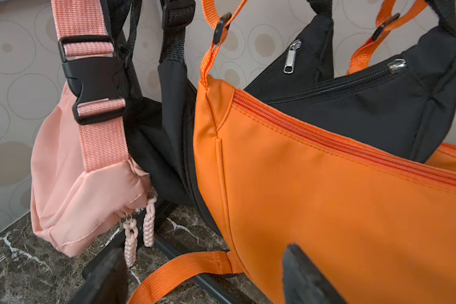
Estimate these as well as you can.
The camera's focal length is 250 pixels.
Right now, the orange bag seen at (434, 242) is 161 mm from the gripper tips.
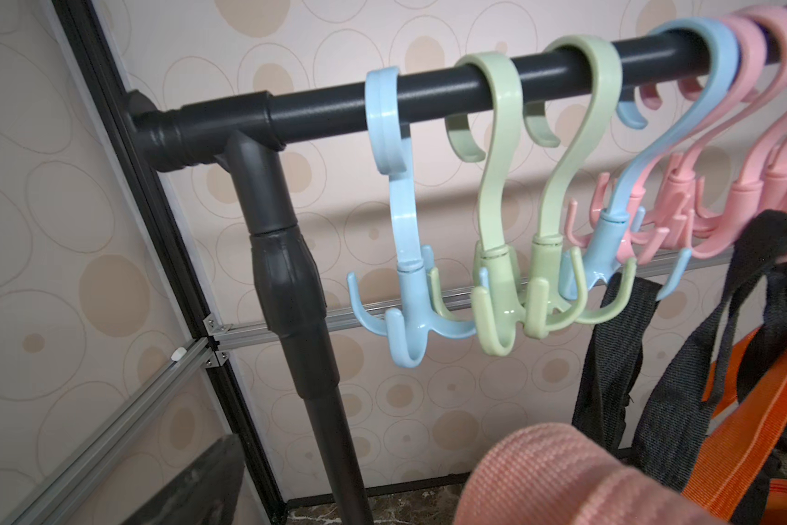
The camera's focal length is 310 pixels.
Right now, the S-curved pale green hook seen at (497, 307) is 85 mm from the gripper tips.
